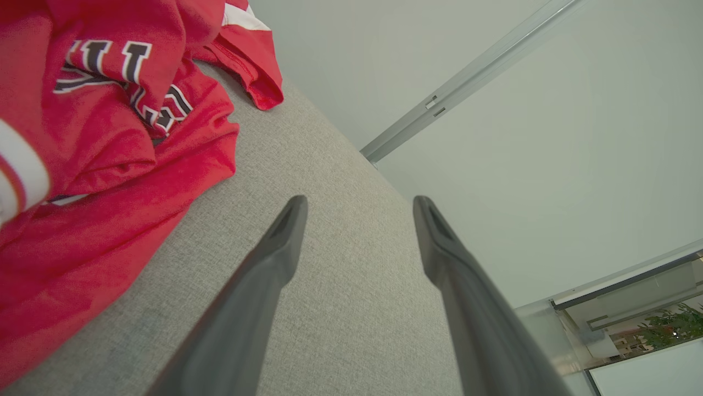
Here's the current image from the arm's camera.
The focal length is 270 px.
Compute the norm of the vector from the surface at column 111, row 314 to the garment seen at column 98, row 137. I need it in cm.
The distance is about 8.9 cm.
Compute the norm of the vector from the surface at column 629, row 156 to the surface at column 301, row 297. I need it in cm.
The distance is about 101.8 cm.
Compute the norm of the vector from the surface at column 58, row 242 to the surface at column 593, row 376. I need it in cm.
The distance is about 512.8 cm.
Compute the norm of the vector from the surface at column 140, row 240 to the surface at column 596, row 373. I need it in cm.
The distance is about 510.8 cm.
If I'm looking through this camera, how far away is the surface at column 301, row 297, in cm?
Somewhere near 21.2 cm.
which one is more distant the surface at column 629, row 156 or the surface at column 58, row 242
The surface at column 629, row 156 is farther.
